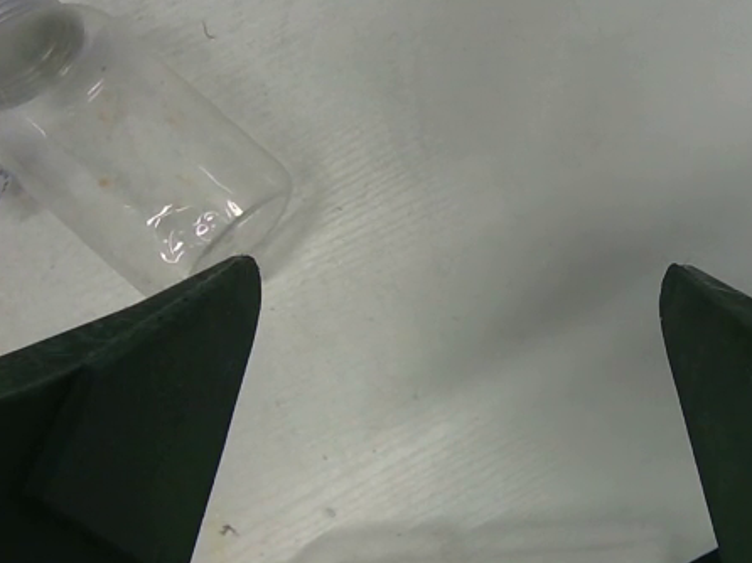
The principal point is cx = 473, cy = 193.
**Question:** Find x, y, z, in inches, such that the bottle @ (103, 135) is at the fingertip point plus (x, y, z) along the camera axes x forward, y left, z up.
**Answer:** (5.6, 6.3, 1.7)

